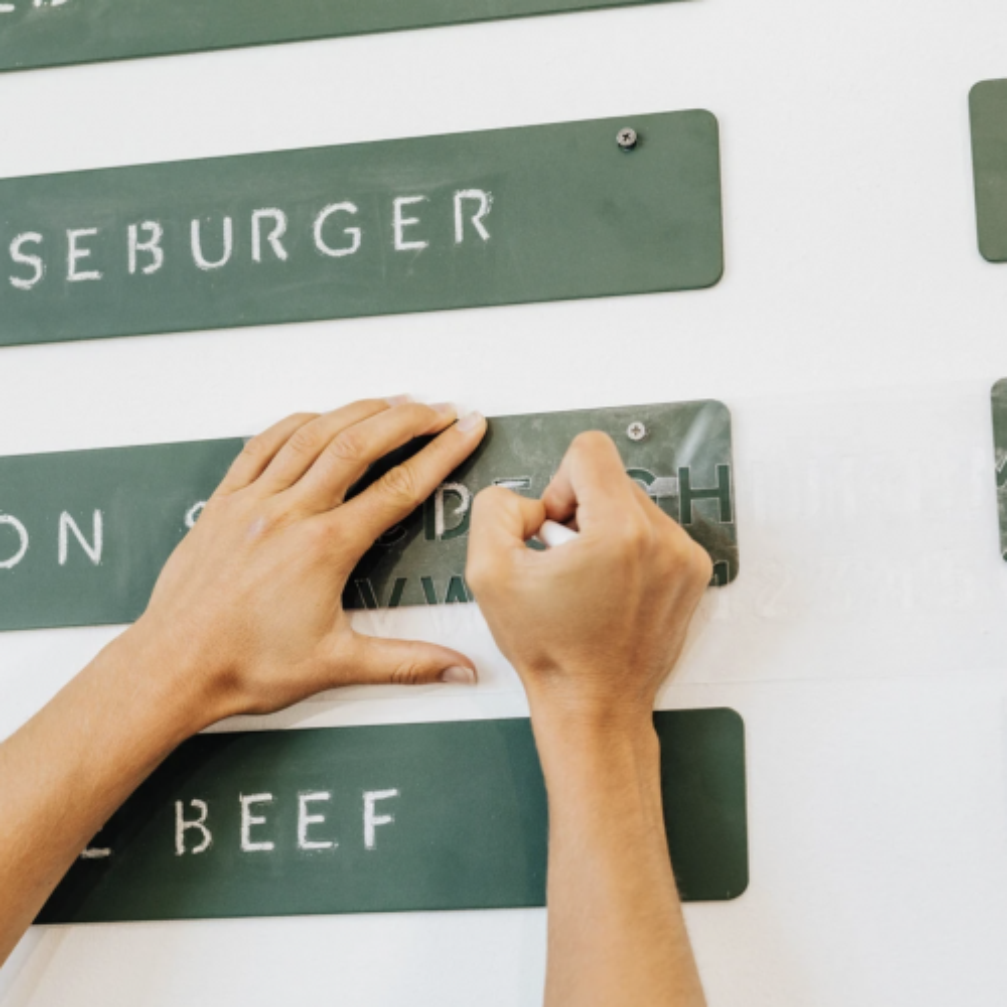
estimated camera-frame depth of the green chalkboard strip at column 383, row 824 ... 87.1 centimeters.
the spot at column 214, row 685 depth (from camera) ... 85.0 centimeters.
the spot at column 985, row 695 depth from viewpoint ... 84.3 centimeters.
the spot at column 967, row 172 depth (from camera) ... 87.4 centimeters.
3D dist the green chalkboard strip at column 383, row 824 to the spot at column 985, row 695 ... 31.2 centimeters.
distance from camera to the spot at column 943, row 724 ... 84.5 centimeters.
